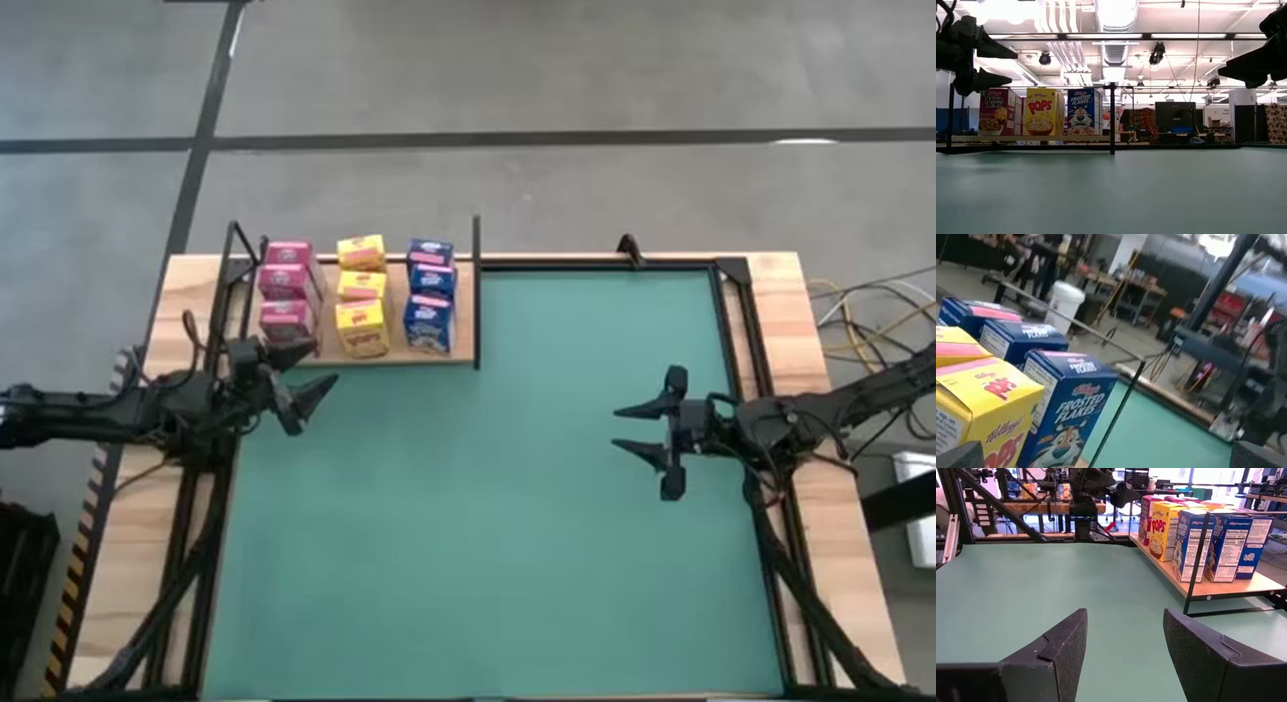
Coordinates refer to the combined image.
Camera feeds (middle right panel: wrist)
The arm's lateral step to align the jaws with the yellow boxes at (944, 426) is 7 centimeters to the left.
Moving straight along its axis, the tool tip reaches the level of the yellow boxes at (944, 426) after 4 centimeters.
